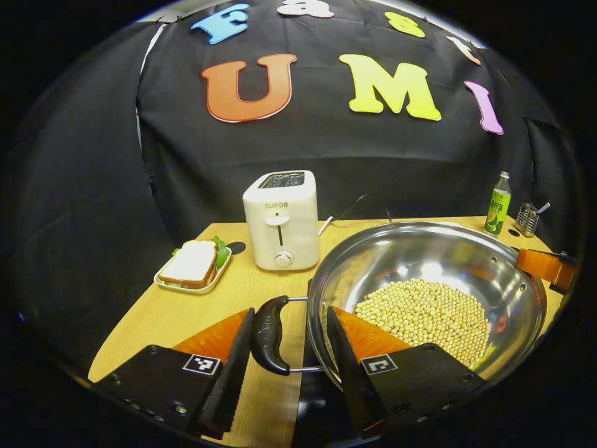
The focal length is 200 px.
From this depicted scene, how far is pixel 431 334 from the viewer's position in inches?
5.51

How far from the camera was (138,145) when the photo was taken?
487 millimetres

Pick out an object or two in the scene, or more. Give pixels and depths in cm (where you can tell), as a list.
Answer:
- steel pot (428,256): 21.7 cm
- sandwich (195,267)
- cooktop (307,399)
- white toaster (278,220): 34.4 cm

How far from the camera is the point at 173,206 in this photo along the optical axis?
671 millimetres

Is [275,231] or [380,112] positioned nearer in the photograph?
[275,231]

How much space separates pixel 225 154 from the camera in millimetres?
591

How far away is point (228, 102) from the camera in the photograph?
1.665 feet

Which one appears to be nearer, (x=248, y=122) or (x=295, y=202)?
(x=295, y=202)

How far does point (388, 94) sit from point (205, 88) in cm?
62.5

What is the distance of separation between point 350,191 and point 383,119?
1.020ft

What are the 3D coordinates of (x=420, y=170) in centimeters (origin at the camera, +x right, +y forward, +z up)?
(44.8, 60.6, 22.2)

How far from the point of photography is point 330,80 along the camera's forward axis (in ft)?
1.566

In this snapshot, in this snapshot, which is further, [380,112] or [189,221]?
[189,221]

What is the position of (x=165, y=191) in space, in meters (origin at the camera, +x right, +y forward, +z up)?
(-0.506, 0.629, 0.141)

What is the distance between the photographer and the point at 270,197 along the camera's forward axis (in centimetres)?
32.8

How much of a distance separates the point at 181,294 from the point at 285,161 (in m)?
0.524

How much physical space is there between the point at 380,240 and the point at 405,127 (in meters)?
0.586

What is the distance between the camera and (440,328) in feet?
0.470
